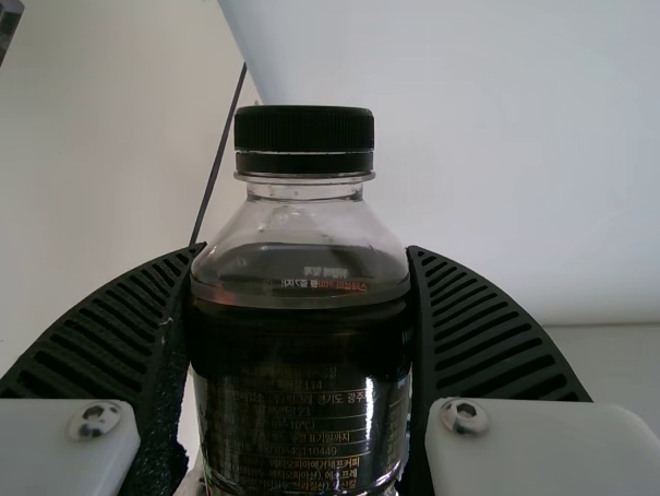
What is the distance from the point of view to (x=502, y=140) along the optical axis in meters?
0.65

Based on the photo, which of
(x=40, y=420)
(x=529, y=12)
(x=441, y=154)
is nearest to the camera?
(x=40, y=420)

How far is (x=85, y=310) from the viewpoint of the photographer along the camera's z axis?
95 millimetres

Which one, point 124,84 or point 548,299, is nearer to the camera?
point 124,84

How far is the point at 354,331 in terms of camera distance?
0.310 ft

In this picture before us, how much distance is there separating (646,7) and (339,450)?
22.24 inches

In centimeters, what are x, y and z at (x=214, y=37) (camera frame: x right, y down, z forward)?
(-14.2, -25.8, 51.6)

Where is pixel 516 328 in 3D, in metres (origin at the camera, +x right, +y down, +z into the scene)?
(0.040, 0.017, 0.091)

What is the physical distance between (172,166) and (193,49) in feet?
0.44

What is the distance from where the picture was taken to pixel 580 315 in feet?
3.73

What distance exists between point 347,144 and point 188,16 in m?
0.45

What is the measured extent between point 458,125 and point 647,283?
64.4 centimetres

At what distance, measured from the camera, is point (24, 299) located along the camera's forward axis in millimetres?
339

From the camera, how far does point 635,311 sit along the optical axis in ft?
3.51

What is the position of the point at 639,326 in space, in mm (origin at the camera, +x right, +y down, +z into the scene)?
(833, 210, 1141)

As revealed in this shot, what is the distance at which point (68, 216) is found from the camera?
362mm

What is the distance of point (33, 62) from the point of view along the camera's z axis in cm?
29.2

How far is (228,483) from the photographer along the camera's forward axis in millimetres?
104

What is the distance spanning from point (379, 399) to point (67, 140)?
1.147 ft

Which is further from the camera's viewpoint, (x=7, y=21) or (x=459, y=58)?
(x=459, y=58)

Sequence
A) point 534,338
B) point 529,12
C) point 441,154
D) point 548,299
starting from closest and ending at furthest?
point 534,338
point 529,12
point 441,154
point 548,299

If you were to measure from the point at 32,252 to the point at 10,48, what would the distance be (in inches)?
5.91

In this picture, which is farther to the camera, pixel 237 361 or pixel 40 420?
pixel 237 361
